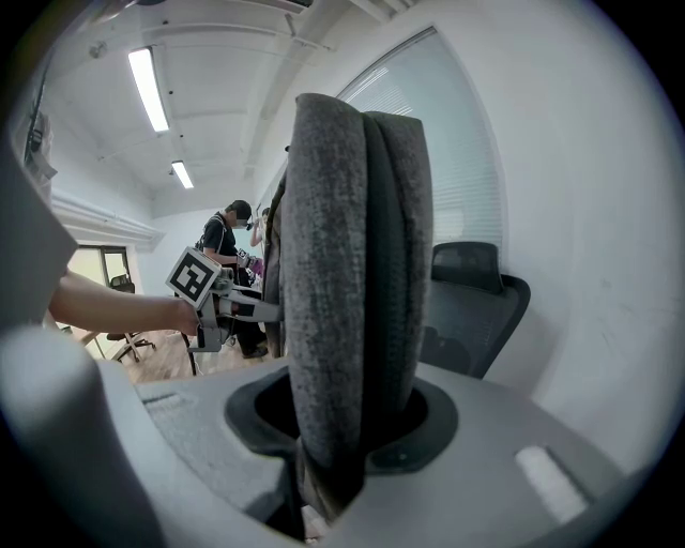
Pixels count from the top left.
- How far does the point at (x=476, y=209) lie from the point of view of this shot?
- 57.1cm
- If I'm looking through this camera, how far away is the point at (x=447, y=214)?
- 68.3cm
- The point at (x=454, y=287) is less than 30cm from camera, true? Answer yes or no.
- no
